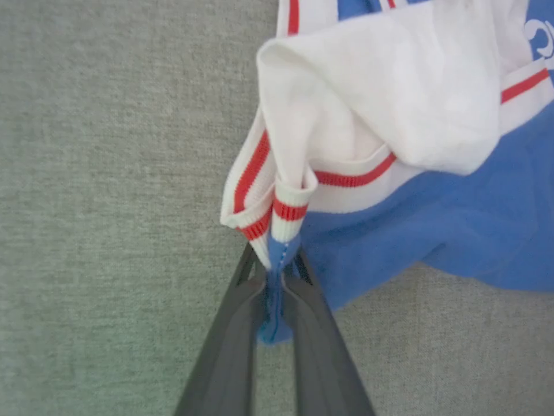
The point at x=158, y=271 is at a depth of 9.8 centimetres.
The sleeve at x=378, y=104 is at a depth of 9.2 centimetres.
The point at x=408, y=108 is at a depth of 9.4 centimetres.
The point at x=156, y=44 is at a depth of 10.1 centimetres.
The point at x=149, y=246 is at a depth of 9.7 centimetres.
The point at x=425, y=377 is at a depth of 12.8 centimetres.
